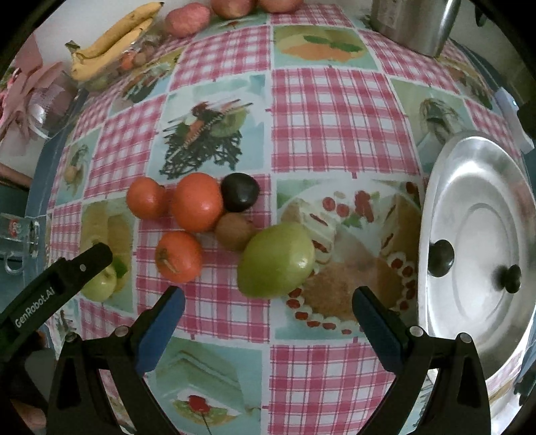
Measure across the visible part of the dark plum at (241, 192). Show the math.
Physical span ≈ 2.6 cm
Endpoints: (221, 192), (259, 192)
Span in the image = 259 - 221 = 38 px
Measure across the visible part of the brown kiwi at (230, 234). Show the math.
Physical span ≈ 2.4 cm
Endpoints: (222, 246), (245, 216)
Span in the image = √((245 - 222)² + (246 - 216)²) = 38 px
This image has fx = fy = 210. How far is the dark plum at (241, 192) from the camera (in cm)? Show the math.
Depth = focal length × physical span / span in the image = 210 × 2.6 / 38 = 14.4 cm
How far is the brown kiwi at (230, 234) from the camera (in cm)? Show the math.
Depth = focal length × physical span / span in the image = 210 × 2.4 / 38 = 13.3 cm
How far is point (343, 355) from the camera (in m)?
0.122
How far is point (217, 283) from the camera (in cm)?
14.4
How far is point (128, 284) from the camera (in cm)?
15.8
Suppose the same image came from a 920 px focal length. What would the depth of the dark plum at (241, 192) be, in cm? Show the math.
Depth = focal length × physical span / span in the image = 920 × 2.6 / 38 = 62.9 cm
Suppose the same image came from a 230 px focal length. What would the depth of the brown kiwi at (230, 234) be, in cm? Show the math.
Depth = focal length × physical span / span in the image = 230 × 2.4 / 38 = 14.5 cm
